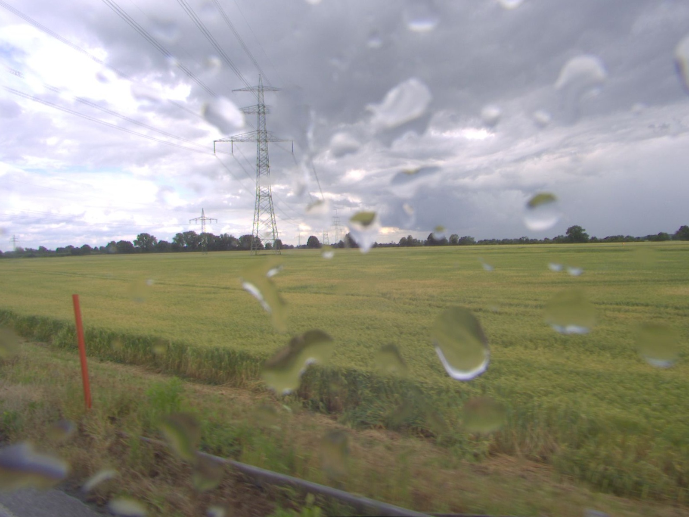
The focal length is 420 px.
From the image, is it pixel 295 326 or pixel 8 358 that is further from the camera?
pixel 295 326

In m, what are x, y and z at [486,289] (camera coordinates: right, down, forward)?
(7.74, 1.63, 22.49)

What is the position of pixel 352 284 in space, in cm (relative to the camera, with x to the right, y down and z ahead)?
(58, 175, 2951)

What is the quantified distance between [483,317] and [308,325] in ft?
19.2

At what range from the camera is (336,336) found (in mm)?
11303

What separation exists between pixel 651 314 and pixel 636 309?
1.03 meters

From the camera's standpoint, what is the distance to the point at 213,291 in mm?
27026

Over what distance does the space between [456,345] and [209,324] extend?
7.84 m

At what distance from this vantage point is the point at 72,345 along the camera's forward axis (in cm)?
1226

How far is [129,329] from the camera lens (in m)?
12.0

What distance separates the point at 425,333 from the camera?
11.4 m

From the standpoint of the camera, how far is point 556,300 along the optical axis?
17.7 m

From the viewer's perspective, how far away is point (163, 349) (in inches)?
399

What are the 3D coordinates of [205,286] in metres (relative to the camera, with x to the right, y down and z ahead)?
(-10.01, 1.93, 31.17)

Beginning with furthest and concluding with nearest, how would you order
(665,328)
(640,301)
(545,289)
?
(545,289)
(640,301)
(665,328)

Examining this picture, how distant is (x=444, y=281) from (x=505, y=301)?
12.3 metres

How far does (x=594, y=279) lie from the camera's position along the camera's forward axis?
92.4ft

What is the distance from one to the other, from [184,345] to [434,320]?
7.62 m

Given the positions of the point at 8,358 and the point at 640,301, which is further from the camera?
the point at 640,301

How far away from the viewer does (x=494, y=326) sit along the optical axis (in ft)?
39.7

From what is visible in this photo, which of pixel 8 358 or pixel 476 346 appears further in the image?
pixel 476 346

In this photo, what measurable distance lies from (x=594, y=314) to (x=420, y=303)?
21.7ft

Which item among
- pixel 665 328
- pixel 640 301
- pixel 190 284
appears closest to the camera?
pixel 665 328
